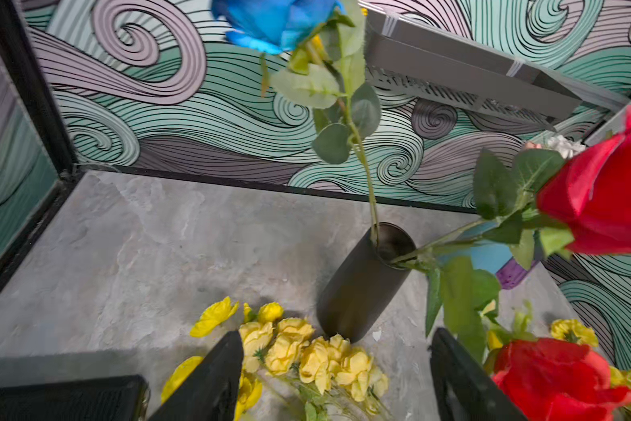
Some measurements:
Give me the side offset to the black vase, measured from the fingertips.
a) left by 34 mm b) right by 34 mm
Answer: b) right by 34 mm
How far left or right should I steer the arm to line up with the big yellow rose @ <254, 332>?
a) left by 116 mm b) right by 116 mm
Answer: a) left by 116 mm
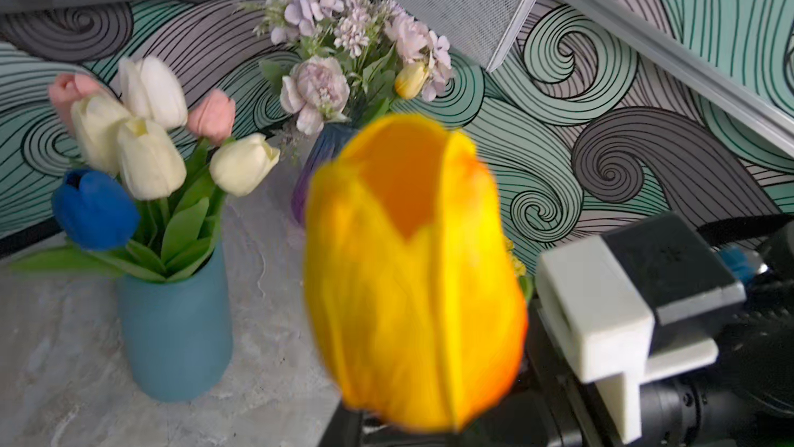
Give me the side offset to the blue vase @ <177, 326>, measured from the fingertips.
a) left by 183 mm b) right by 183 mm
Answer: a) left by 183 mm
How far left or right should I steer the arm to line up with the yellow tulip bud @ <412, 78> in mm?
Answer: Right by 10 mm.
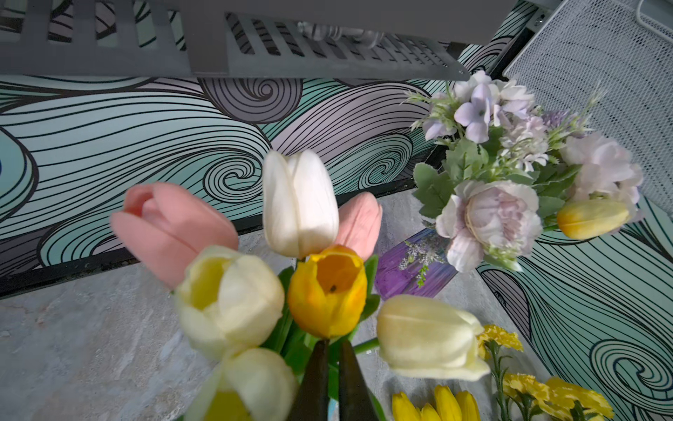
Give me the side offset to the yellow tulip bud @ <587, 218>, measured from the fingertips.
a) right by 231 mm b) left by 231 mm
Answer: a) right by 231 mm
